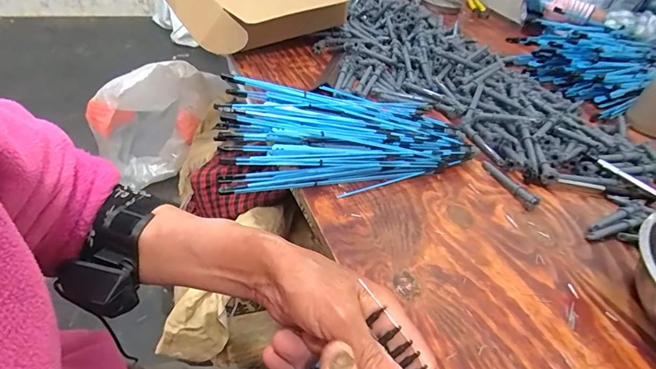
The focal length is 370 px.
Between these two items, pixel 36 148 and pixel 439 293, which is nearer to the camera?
pixel 36 148

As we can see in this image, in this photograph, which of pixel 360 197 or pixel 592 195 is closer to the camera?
pixel 360 197

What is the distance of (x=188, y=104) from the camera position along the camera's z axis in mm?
1407

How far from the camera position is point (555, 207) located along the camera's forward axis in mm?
543

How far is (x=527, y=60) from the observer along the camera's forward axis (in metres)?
0.928

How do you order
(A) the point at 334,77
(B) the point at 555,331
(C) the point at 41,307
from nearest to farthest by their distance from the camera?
(C) the point at 41,307
(B) the point at 555,331
(A) the point at 334,77

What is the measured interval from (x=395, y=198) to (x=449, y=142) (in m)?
0.131

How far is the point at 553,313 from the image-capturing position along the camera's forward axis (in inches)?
15.88

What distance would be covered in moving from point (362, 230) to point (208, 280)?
7.69 inches

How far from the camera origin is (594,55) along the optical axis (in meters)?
0.838

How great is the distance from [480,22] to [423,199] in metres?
0.980

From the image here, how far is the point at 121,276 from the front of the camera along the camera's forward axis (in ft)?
0.927

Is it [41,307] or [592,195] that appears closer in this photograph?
[41,307]

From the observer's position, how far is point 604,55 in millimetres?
830

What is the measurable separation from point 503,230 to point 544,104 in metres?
0.337

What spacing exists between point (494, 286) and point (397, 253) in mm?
106

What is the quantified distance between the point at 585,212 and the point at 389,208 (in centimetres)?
29.0

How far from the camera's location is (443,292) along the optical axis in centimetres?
39.3

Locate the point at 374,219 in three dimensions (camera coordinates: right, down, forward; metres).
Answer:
(0.055, 0.042, 0.454)

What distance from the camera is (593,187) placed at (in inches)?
22.97

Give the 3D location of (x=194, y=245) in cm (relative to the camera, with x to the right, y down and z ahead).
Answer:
(-10.9, 4.9, 30.0)

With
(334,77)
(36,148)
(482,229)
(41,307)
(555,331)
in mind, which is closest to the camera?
(41,307)

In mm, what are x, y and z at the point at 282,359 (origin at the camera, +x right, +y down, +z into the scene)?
(-33, 126, 271)
